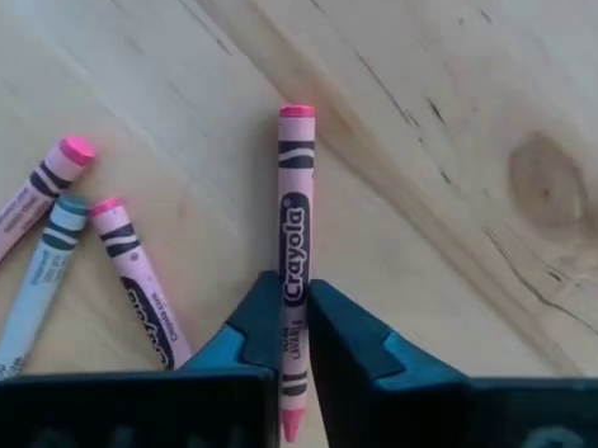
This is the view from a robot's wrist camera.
Measure how far the surface at (20, 218) and the surface at (70, 218) are from each other.
14 mm

Measure how far the paper wrapper @ (292, 289) and the surface at (504, 14) are from each other.
77 mm

Measure how far the surface at (481, 345) and the surface at (570, 204) are from each other.
42 mm

Measure how far the surface at (513, 66) and the surface at (516, 204) are from each other.
32 mm

How much distance separates the camera from the paper wrapper @ (292, 289)?
97 mm

